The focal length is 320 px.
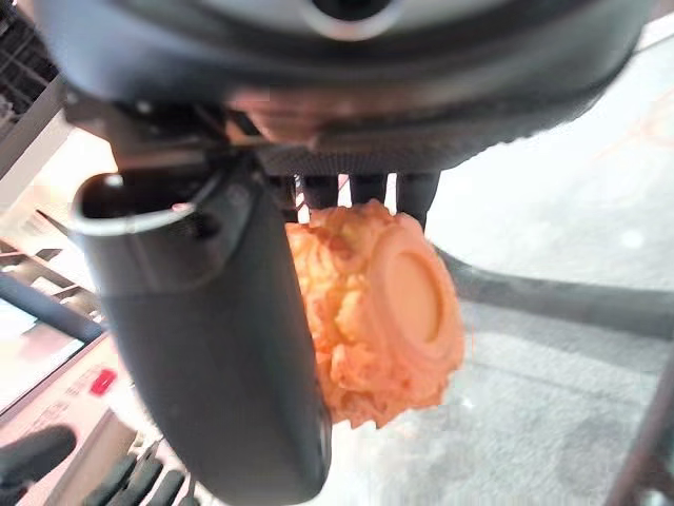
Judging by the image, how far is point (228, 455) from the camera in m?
0.066

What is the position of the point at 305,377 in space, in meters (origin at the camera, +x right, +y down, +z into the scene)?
(-0.007, 0.026, 0.071)

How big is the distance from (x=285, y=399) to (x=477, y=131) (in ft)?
0.202

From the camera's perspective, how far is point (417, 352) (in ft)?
0.332

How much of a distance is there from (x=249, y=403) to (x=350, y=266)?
0.172ft

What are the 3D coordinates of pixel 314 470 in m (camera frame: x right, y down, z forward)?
(-0.005, 0.052, 0.079)

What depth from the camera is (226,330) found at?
0.052 m

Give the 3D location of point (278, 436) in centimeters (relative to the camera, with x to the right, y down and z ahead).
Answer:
(-1.2, 3.7, 6.7)

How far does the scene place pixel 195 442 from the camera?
0.061 metres

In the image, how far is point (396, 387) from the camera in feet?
0.317

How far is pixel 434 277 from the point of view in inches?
4.54

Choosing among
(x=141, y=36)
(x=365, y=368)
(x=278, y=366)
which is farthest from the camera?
(x=365, y=368)

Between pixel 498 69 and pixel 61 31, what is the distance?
5.8 cm

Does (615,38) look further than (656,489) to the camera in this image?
No

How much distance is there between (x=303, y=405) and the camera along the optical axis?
0.232ft

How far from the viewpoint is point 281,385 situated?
0.063 meters

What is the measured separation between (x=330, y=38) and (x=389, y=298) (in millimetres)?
74

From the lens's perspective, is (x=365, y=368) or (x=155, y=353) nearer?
(x=155, y=353)

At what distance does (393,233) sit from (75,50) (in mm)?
87

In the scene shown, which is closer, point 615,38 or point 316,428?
point 615,38

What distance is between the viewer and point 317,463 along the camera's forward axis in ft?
0.262

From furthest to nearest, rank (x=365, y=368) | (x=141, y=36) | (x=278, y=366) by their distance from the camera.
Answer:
(x=365, y=368), (x=278, y=366), (x=141, y=36)

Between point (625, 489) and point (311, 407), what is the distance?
13.1 cm
